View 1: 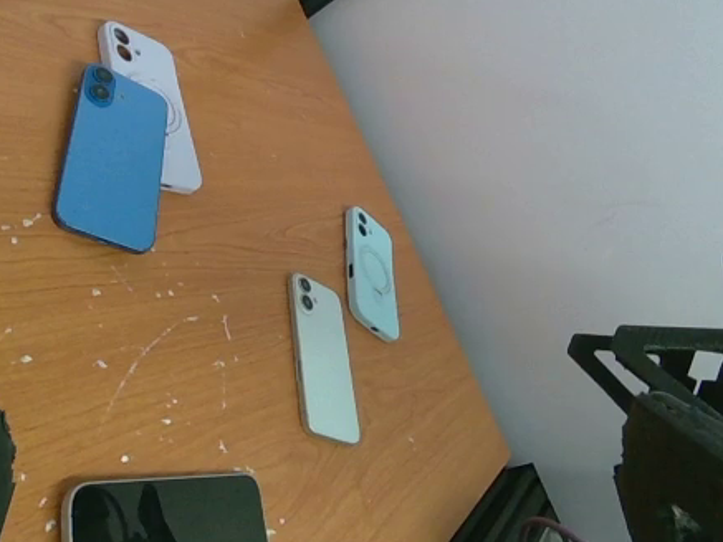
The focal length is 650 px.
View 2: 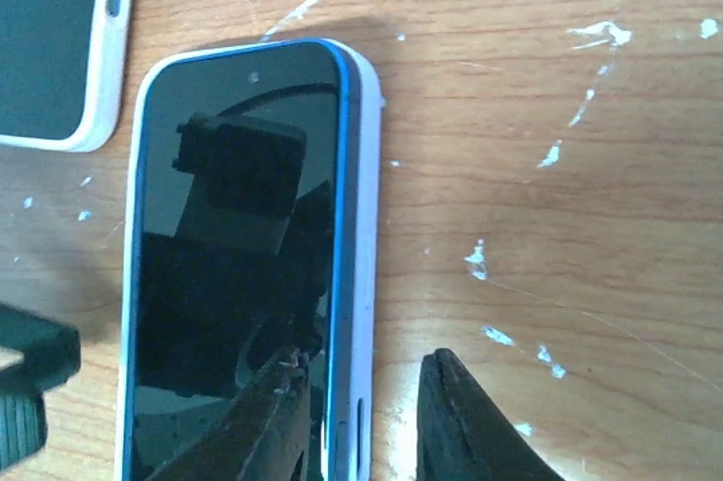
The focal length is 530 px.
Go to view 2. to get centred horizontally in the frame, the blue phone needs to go right.
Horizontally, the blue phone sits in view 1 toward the left.
